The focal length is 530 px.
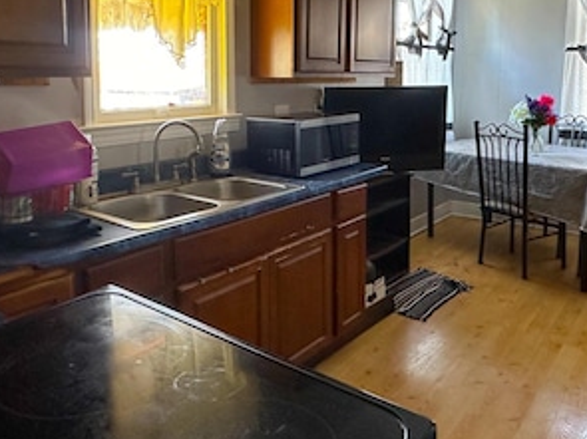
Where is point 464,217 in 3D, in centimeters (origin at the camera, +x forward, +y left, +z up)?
(502, -158, 6)

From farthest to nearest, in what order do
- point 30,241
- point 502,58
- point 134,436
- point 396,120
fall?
1. point 502,58
2. point 396,120
3. point 30,241
4. point 134,436

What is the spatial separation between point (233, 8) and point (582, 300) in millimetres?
2657

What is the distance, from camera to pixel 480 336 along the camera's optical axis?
9.58 ft

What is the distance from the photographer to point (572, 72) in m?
4.24

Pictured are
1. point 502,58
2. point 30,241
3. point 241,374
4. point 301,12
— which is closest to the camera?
point 241,374

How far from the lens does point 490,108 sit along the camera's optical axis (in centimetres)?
479

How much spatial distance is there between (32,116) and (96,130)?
262 mm

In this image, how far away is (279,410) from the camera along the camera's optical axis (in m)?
0.83

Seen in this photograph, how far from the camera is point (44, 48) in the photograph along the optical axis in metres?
1.60

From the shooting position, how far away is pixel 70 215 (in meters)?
1.77

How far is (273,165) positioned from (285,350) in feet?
2.79

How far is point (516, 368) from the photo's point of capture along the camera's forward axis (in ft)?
8.66

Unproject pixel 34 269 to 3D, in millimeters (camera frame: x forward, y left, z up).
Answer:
(1445, 684, -118)

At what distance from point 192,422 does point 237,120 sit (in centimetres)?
214

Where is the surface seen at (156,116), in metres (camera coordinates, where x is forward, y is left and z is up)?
(2.44, 0.64, 0.50)

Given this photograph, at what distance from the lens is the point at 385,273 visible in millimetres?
3395

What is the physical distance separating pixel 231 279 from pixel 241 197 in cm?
54

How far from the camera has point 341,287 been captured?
269 centimetres

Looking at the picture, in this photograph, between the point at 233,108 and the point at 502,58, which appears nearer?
the point at 233,108

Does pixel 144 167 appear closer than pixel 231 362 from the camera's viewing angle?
No

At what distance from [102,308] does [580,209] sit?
2.94 meters
